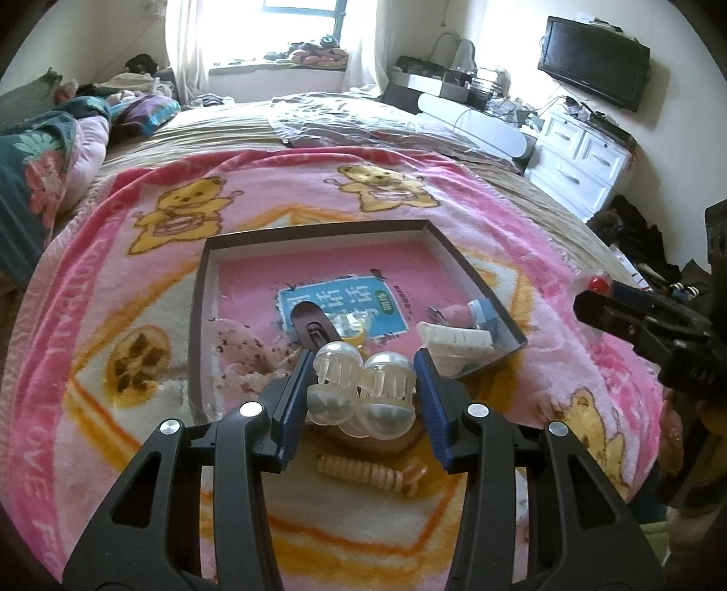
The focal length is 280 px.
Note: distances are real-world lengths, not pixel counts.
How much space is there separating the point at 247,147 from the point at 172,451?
772 mm

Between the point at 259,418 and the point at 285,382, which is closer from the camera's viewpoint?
the point at 259,418

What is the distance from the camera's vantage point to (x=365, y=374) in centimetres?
10.1

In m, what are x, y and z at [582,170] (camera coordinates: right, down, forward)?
(1.161, -0.631, 1.039)

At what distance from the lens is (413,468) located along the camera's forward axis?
6.90 inches

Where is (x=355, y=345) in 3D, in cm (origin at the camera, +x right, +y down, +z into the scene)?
(-0.7, 4.9, 24.7)

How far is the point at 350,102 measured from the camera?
1.307 meters

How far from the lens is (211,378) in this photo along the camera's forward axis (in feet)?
0.677

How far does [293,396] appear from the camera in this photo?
3.26 inches

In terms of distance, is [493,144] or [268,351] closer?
[268,351]

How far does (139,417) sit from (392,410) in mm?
234

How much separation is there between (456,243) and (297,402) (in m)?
0.393

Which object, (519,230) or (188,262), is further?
(519,230)

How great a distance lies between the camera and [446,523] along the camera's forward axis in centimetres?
14.9

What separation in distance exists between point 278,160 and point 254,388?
516 millimetres

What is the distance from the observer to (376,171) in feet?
1.889

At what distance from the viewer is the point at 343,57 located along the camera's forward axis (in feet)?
6.621
